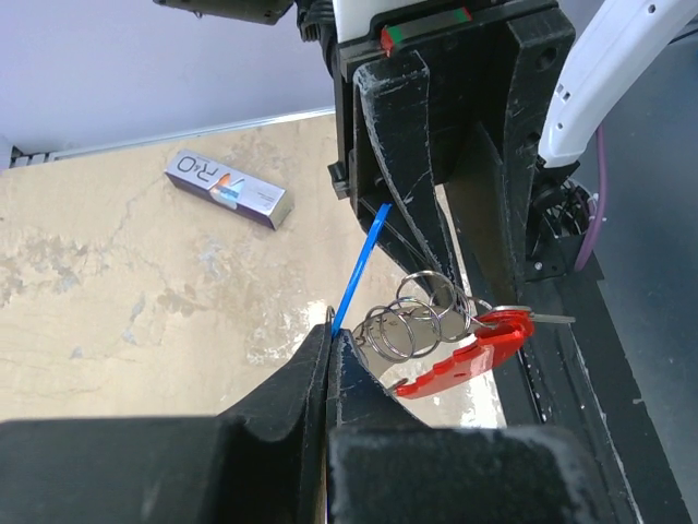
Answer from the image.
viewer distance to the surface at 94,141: 29.5 in
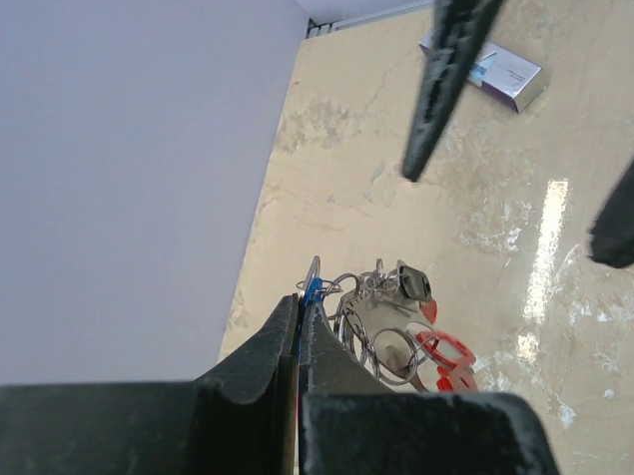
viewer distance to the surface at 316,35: 32.0 in
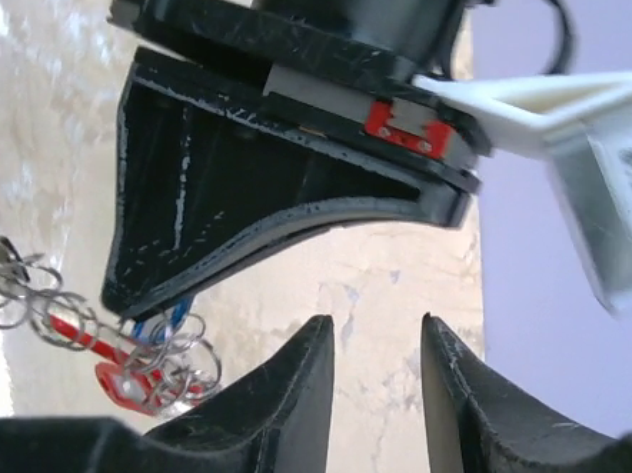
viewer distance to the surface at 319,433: 4.5 in
